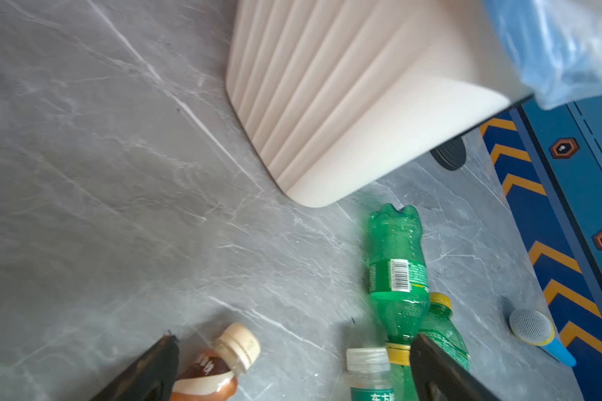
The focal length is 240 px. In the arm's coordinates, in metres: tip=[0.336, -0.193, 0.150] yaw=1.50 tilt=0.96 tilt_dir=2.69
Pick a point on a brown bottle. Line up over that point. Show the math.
Brown bottle: pixel (201, 388)
Where the gripper would land: (224, 337)
Error right in the picture ≈ -0.015 m
Error up in the picture ≈ -0.027 m
Picture right, in the arm's axes = (cos(yaw), sin(yaw)) = (cos(1.50), sin(1.50)) = (0.071, 0.997)
Picture up, in the arm's axes = (-sin(yaw), cos(yaw)) = (-0.997, 0.071)
Move = error right × picture right + error up × picture up = -0.015 × (0.071, 0.997) + (-0.027) × (-0.997, 0.071) = (0.026, -0.017) m
Target = tip + move = (0.336, -0.193) + (0.026, -0.017) = (0.362, -0.210) m
Length of the move = √(0.026² + (-0.017)²) = 0.031 m
Lined up to begin with (within 0.02 m)? 0.031 ≥ 0.02, so no
